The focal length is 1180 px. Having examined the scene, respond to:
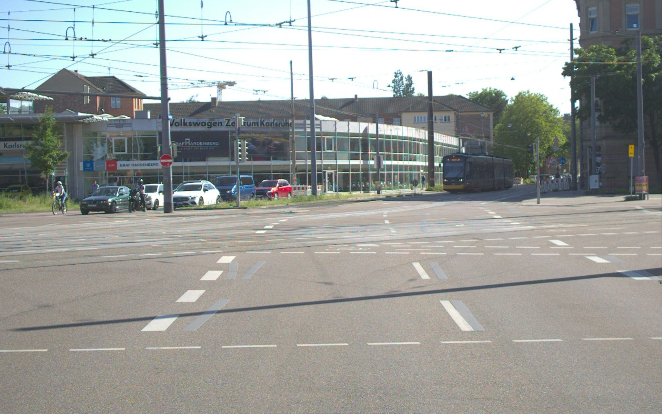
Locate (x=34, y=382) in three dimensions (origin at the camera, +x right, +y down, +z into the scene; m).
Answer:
(-2.29, 1.39, 9.19)

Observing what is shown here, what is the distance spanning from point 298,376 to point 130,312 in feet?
17.3

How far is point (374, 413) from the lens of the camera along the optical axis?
7.91 metres

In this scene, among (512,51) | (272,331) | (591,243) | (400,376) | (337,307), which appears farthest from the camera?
(512,51)

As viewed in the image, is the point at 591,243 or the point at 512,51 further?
the point at 512,51

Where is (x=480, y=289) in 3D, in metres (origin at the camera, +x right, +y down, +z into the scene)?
(2.16, 1.22, 16.81)

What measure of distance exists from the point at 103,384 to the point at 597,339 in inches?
200

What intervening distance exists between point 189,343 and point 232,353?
946 millimetres

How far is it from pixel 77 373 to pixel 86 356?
2.96 ft

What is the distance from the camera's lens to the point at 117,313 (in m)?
14.0

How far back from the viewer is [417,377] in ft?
31.2

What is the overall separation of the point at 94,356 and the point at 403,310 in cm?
481

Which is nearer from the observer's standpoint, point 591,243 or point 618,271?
point 618,271

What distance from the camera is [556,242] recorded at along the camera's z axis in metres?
26.0

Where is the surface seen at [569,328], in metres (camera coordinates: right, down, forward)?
(2.57, 1.33, 12.61)

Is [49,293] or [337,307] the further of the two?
[49,293]

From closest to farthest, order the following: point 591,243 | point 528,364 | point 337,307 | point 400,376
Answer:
point 400,376, point 528,364, point 337,307, point 591,243

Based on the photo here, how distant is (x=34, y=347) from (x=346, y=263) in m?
10.1

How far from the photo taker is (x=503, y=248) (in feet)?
79.5

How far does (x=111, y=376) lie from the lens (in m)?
9.43

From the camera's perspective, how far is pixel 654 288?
669 inches

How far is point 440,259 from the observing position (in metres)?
21.9

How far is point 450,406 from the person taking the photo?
823cm
